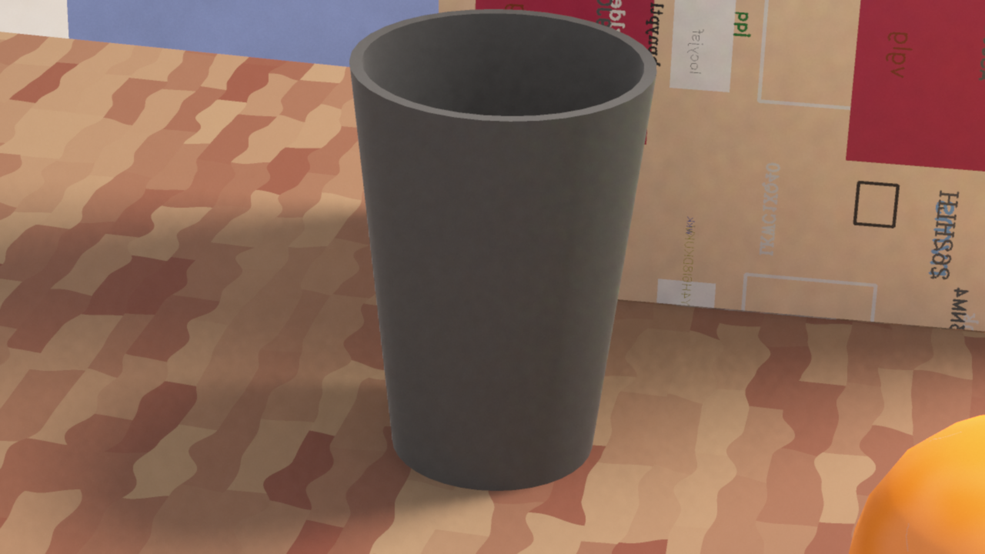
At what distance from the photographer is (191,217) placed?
76.6cm

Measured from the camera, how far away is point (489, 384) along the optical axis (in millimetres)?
609

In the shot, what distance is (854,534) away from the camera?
533 mm

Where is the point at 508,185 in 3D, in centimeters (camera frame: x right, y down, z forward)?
(0.4, -2.1, 57.9)

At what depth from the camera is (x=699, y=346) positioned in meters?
0.698

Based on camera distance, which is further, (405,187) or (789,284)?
(789,284)

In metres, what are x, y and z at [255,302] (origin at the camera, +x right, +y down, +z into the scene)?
(-0.067, 0.007, 0.716)

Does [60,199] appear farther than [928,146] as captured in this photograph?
Yes

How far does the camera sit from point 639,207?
70.8 cm

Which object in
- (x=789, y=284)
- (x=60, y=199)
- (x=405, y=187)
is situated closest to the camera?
(x=405, y=187)

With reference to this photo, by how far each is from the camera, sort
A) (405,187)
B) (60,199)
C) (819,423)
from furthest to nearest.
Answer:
1. (60,199)
2. (819,423)
3. (405,187)

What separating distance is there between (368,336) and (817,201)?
129 millimetres

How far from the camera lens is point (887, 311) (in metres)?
0.710

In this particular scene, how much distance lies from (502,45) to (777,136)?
9.6cm

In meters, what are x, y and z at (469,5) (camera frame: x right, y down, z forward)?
(-0.006, -0.074, 0.689)

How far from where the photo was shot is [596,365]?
0.623 m

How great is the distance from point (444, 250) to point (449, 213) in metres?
0.010

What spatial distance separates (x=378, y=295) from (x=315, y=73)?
266mm

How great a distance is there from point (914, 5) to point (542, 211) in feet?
0.472

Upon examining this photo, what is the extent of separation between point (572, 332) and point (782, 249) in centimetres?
11.9

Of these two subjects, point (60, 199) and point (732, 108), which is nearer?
point (732, 108)

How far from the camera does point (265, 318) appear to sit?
707mm

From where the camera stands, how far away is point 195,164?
80.2cm
